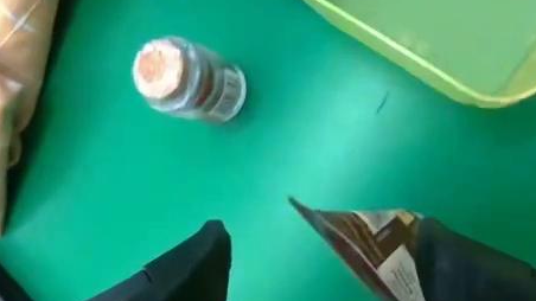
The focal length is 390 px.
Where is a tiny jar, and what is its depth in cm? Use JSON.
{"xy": [187, 78], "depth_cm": 20.4}
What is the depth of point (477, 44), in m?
0.196
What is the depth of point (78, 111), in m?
0.299
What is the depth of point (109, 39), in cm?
28.1
